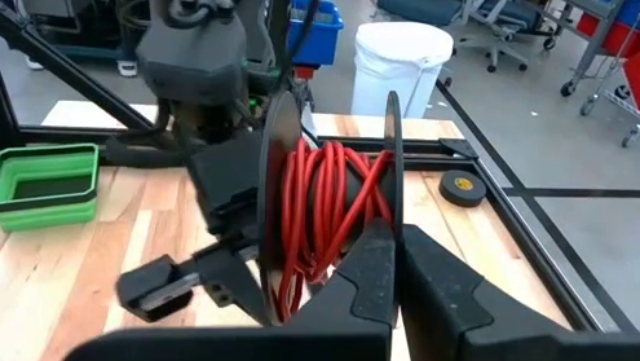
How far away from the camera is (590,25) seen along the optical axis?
10.165 ft

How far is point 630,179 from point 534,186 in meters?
0.719

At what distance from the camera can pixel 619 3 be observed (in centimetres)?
278.7

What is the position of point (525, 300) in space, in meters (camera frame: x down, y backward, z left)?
(0.158, -0.530, -0.270)

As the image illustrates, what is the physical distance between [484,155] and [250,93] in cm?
218.3

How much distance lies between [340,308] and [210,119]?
0.807 feet

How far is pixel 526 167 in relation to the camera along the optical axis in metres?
2.255

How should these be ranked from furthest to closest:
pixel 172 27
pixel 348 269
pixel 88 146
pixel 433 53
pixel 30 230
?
pixel 433 53 → pixel 88 146 → pixel 30 230 → pixel 172 27 → pixel 348 269

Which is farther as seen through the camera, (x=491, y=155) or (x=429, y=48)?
(x=491, y=155)

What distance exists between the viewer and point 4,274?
48.3 cm

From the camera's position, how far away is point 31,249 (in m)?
0.513

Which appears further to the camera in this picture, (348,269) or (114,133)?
(114,133)

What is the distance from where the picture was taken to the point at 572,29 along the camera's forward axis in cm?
322.7

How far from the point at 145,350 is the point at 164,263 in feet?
0.820

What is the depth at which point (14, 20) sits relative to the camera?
0.511m

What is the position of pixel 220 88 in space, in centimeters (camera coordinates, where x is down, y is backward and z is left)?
(-5.6, -25.8, 6.0)

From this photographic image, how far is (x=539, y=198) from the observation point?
2.036 meters

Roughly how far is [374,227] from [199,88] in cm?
18.9

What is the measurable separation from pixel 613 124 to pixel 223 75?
340.0 centimetres

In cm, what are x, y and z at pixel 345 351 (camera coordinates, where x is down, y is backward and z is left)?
(1.4, -3.5, -0.2)

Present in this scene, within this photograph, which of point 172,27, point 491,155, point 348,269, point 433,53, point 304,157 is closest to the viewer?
point 348,269

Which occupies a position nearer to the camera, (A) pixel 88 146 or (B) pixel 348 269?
(B) pixel 348 269

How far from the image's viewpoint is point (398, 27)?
187.8cm
